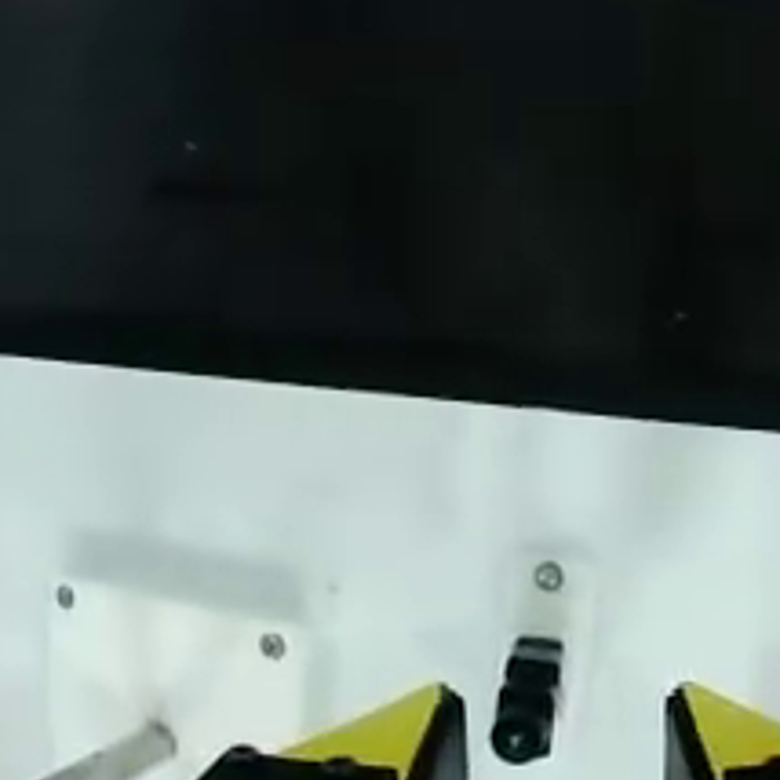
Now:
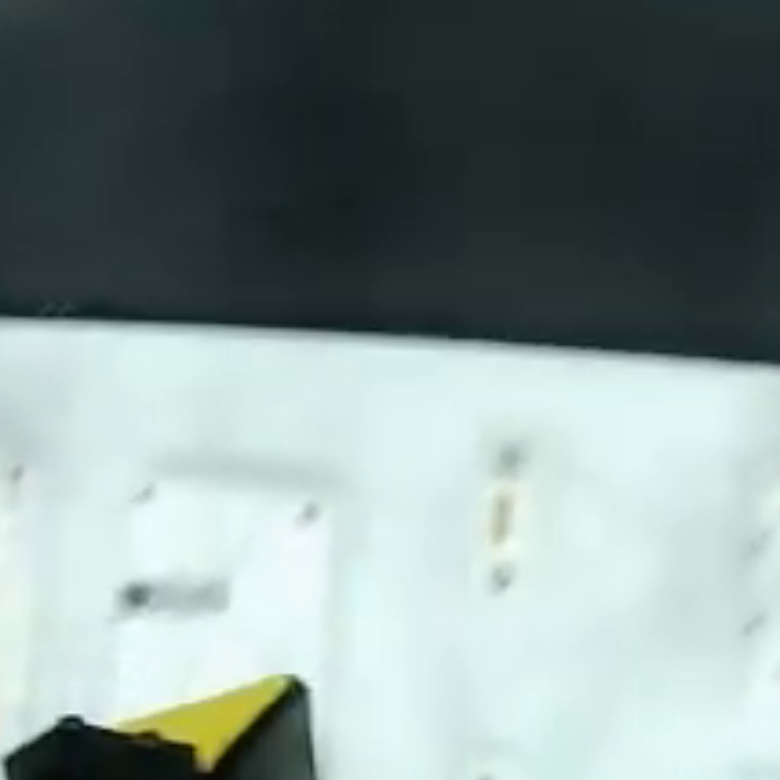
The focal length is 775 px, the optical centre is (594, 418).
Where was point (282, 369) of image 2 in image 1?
[230, 432]
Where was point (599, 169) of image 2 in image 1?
[675, 138]
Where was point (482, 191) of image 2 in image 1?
[507, 167]
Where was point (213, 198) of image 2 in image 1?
[141, 177]
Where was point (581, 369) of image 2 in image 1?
[648, 446]
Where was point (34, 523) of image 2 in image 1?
out of view
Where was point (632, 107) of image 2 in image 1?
[720, 49]
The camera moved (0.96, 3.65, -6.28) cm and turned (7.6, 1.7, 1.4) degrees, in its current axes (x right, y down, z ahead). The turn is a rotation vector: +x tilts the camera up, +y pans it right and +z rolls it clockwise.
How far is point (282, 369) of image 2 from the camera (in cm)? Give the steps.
In image 1: (230, 432)
Lens distortion: too large to triangulate
Estimated depth ≈ 20.1 cm
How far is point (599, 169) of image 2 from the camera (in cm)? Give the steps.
In image 1: (675, 138)
Lens distortion: too large to triangulate
Estimated depth ≈ 22.3 cm
